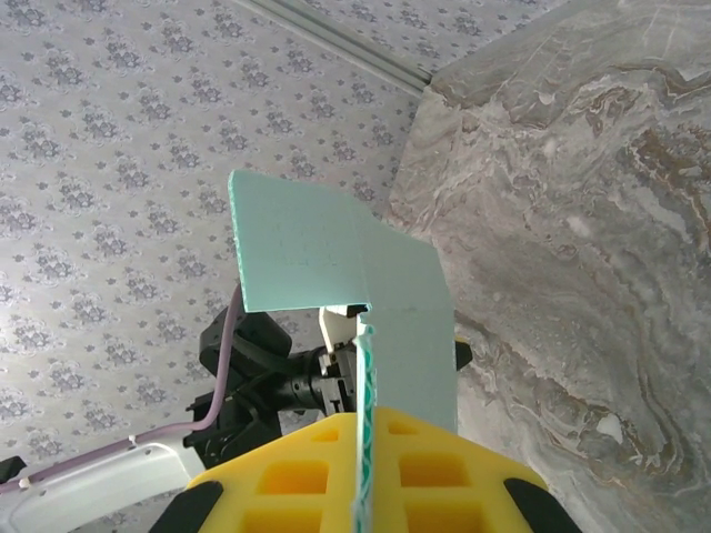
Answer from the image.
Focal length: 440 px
distance from camera to point x=501, y=498 - 58 millimeters
distance from camera to point x=522, y=181 - 493 millimeters
point x=460, y=385 z distance from camera - 489 millimeters
dist point x=684, y=166 to point x=460, y=385 - 297 millimeters
greater camera distance (point x=134, y=237, point x=684, y=166) - Point x=134, y=237
closer one (point x=337, y=365, point x=432, y=66) - Point x=337, y=365
